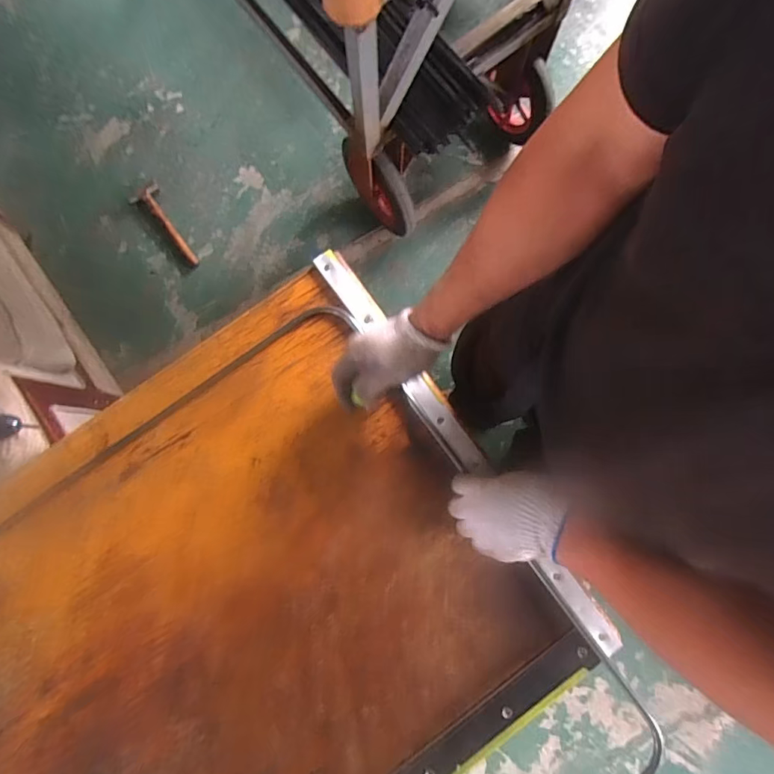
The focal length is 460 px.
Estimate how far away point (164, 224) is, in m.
1.472
